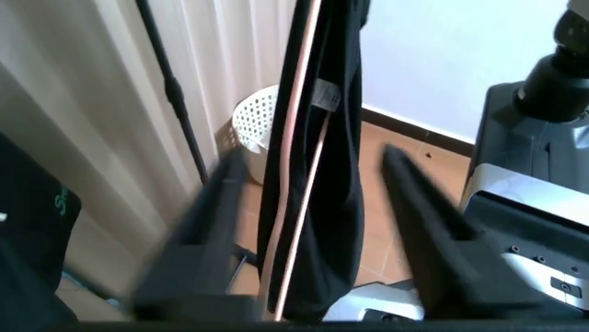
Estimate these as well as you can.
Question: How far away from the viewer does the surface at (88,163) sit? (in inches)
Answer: Close to 27.9 inches.

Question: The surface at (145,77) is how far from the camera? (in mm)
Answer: Roughly 760 millimeters from the viewpoint.

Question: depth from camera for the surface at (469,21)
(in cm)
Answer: I'd estimate 119.6 centimeters.

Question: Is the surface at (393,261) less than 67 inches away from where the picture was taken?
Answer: yes

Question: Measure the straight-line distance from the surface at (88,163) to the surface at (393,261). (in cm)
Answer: ~114.5 centimeters

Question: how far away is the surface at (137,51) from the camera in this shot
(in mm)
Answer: Close to 706 millimeters.

